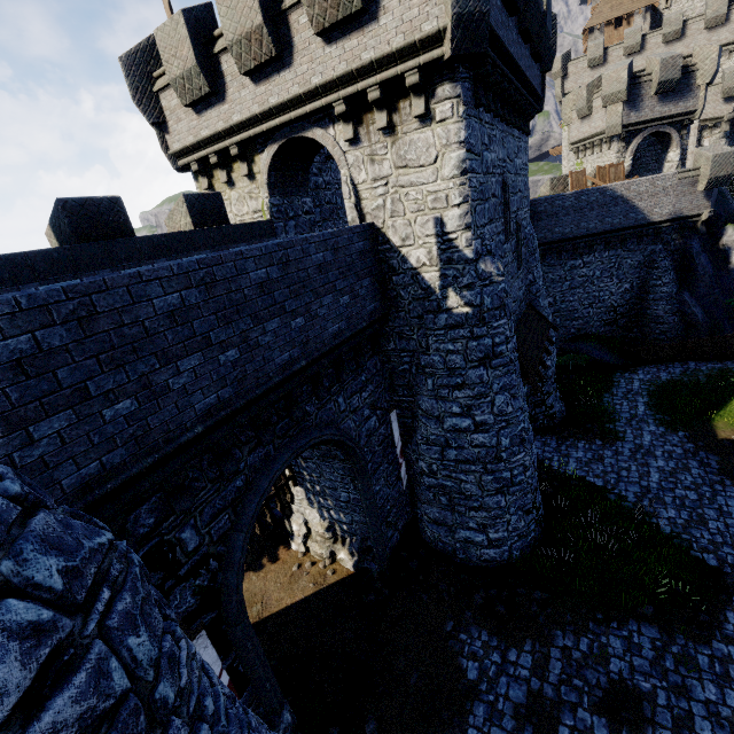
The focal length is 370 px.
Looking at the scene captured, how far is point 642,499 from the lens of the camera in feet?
43.5

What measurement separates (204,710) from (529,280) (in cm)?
1755

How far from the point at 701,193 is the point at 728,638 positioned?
77.7 feet

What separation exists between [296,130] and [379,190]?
302cm

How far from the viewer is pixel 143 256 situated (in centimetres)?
859

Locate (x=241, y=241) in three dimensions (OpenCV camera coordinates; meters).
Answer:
(-3.74, -3.74, 10.94)

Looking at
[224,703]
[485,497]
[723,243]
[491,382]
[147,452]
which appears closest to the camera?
[224,703]

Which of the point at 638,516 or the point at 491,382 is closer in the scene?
the point at 491,382

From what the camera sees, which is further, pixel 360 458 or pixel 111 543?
pixel 360 458

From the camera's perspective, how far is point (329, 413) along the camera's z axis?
9742 mm

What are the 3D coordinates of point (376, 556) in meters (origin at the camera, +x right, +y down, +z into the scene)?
(0.33, 6.34, 12.26)

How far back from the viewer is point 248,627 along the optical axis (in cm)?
730

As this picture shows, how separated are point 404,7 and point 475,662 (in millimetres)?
15513

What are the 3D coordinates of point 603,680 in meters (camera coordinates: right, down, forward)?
(5.63, 7.46, 8.73)

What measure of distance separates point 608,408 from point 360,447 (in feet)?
48.5

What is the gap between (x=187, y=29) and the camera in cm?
978

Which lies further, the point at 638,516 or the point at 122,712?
the point at 638,516

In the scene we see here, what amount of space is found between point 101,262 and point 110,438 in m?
4.95

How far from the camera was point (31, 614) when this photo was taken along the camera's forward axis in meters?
2.12

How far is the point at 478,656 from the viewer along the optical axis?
9.70 metres

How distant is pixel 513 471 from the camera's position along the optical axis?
11133 millimetres

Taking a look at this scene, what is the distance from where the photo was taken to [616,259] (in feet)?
76.7

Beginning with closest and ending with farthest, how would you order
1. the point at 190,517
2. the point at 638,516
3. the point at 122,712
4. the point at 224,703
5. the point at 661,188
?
the point at 122,712 → the point at 224,703 → the point at 190,517 → the point at 638,516 → the point at 661,188
